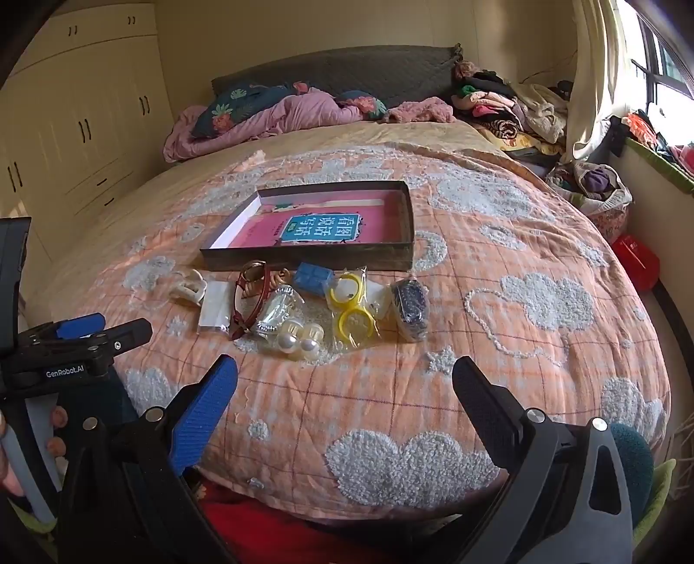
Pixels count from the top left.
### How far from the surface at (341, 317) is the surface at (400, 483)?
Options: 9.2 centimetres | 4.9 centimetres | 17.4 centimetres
17.4 centimetres

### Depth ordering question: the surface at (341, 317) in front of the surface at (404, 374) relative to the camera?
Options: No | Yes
No

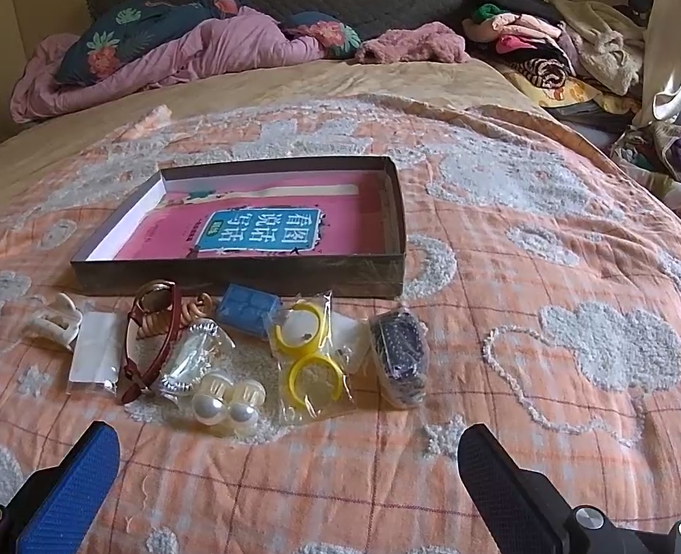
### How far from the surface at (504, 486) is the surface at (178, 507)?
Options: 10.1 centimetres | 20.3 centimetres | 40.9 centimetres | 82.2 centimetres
20.3 centimetres

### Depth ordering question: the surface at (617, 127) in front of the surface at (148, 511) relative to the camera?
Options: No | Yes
No

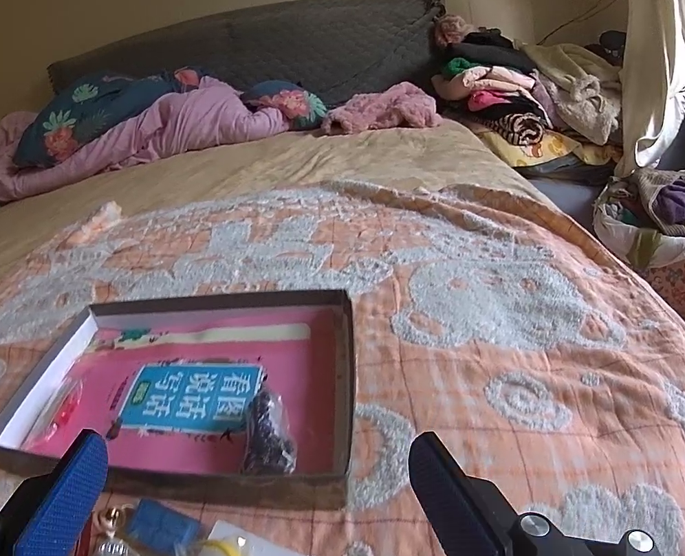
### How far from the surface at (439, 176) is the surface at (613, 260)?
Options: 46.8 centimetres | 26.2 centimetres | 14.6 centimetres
46.8 centimetres

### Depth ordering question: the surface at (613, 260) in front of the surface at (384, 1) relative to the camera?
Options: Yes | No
Yes

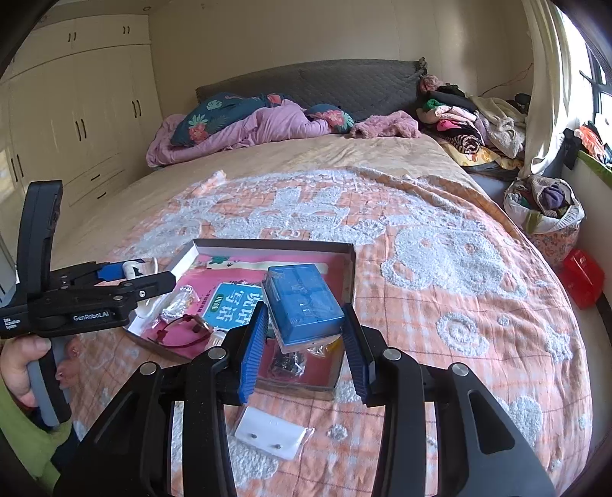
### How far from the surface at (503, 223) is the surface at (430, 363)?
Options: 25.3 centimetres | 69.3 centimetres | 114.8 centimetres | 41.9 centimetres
41.9 centimetres

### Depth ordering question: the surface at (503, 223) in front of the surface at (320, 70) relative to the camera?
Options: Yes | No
Yes

